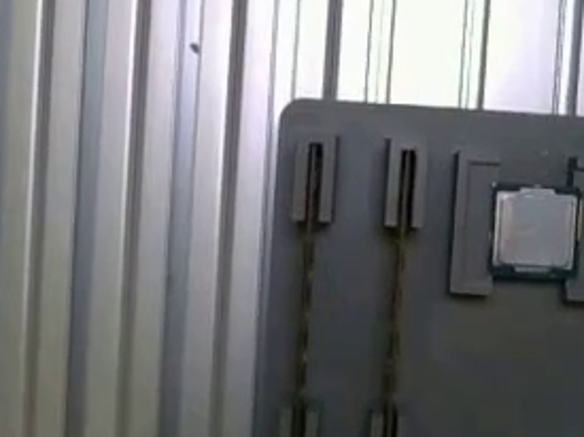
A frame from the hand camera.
How far does the camera sit from the grey fixture at (514, 395)? Roughly is fine. Answer in a sentence. From where the picture was taken, the grey fixture at (514, 395) is about 339mm away.
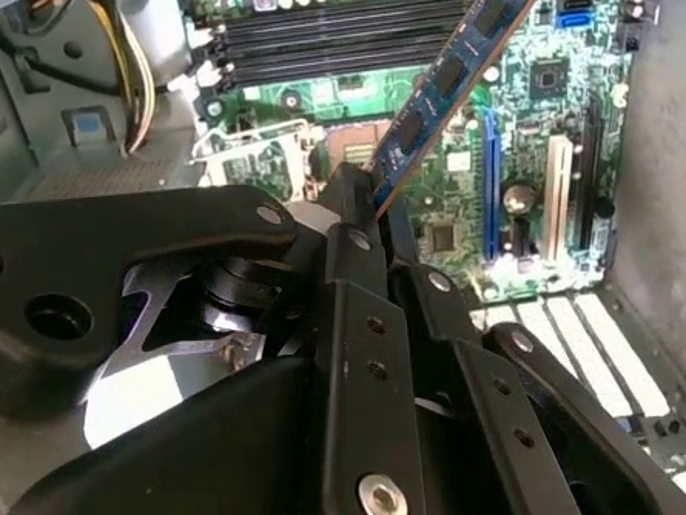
How far does the camera sit from the green motherboard at (543, 84)? Roughly is fine. Answer in a sentence. From where the picture was taken, the green motherboard at (543, 84) is about 340mm away.
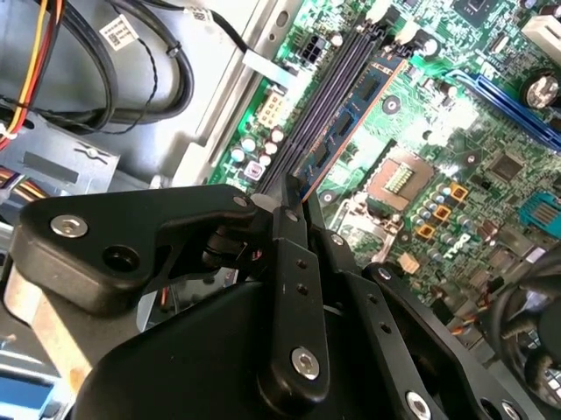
How far does the camera sit from the spot at pixel (137, 52)? Roughly is fine. Answer in a sentence. From where the picture was taken, the spot at pixel (137, 52) is about 207mm away.
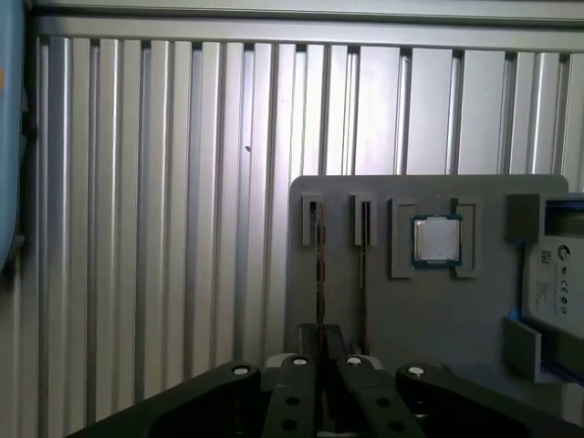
How far does the camera sit from the spot at pixel (516, 358)? Roughly is fine. Answer in a sentence. From where the picture was taken, the spot at pixel (516, 358) is about 252mm away.
